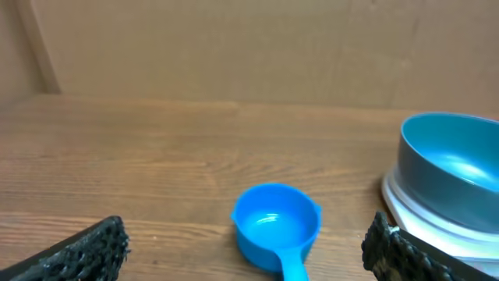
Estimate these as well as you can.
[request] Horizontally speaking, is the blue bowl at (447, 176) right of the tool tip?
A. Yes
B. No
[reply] A
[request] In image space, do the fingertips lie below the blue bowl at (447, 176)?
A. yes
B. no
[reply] A
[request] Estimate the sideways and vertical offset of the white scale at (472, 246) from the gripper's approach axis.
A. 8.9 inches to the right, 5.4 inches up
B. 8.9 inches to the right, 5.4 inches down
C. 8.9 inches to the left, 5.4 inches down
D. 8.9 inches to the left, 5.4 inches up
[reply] B
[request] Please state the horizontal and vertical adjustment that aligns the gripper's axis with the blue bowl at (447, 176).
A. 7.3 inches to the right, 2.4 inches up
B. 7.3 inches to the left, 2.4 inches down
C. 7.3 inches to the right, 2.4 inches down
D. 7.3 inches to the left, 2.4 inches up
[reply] C
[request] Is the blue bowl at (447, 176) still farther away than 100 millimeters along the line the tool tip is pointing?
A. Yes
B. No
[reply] A
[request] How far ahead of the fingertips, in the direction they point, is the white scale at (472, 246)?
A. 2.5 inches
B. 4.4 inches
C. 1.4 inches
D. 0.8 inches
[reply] B
